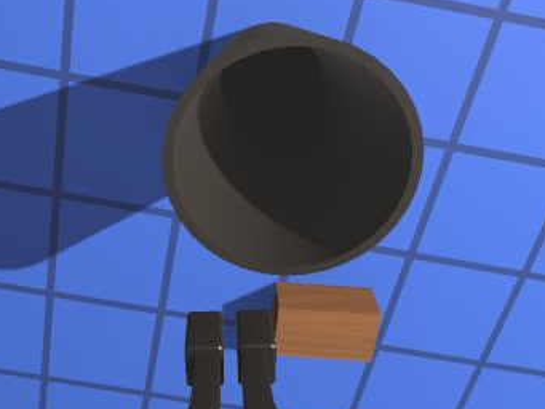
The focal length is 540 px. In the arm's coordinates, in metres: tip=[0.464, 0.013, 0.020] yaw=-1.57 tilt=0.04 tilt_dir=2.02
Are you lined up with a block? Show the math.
Block: at (325, 321)
Where the gripper would land: (232, 162)
Offset right in the picture ≈ 0.042 m
Offset up in the picture ≈ -0.074 m
Picture right, in the arm's axes = (cos(yaw), sin(yaw)) = (cos(-1.57), sin(-1.57)) = (0.001, -1.000)
Picture up, in the arm's axes = (-sin(yaw), cos(yaw)) = (1.000, 0.001)
Move = offset right * picture right + offset up * picture up = 0.042 * (0.001, -1.000) + (-0.074) * (1.000, 0.001) = (-0.074, -0.042) m
Goal = tip + move = (0.464, 0.013) + (-0.074, -0.042) = (0.390, -0.029) m
Length of the move = sqrt((-0.074)^2 + (-0.042)^2) = 0.085 m
Lined up (within 0.02 m)? 0.085 >= 0.02, so no
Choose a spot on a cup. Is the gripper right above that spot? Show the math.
Cup: at (291, 152)
Where the gripper would land: (232, 162)
Offset right in the picture ≈ 0.024 m
Offset up in the picture ≈ 0.013 m
Picture right, in the arm's axes = (cos(yaw), sin(yaw)) = (cos(-1.57), sin(-1.57)) = (0.001, -1.000)
Picture up, in the arm's axes = (-sin(yaw), cos(yaw)) = (1.000, 0.001)
Move = offset right * picture right + offset up * picture up = 0.024 * (0.001, -1.000) + 0.013 * (1.000, 0.001) = (0.013, -0.024) m
Goal = tip + move = (0.464, 0.013) + (0.013, -0.024) = (0.477, -0.011) m
Length of the move = sqrt(0.013^2 + (-0.024)^2) = 0.027 m
Lined up (within 0.02 m)? 0.027 >= 0.02, so no
